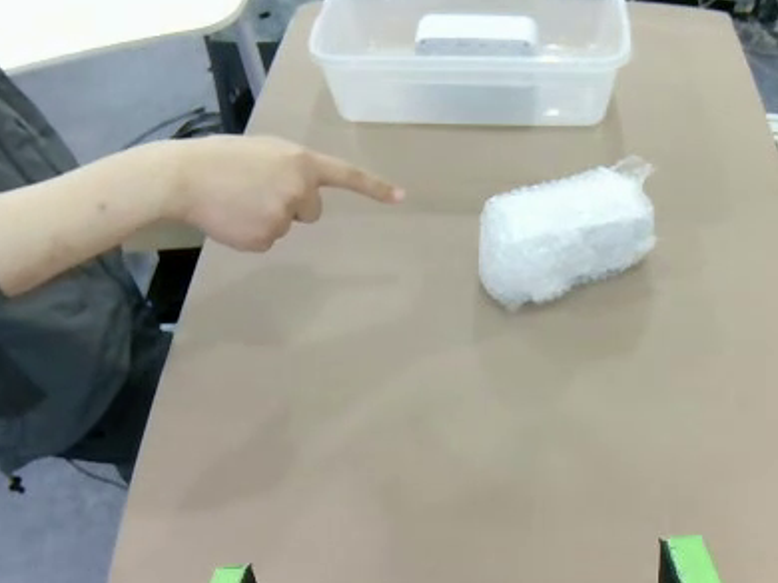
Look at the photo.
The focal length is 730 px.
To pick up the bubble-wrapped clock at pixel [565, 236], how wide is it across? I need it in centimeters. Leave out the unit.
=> 9.1
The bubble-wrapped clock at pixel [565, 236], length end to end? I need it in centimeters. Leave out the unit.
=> 15.4
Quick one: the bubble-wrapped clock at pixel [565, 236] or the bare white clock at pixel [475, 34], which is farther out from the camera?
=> bare white clock
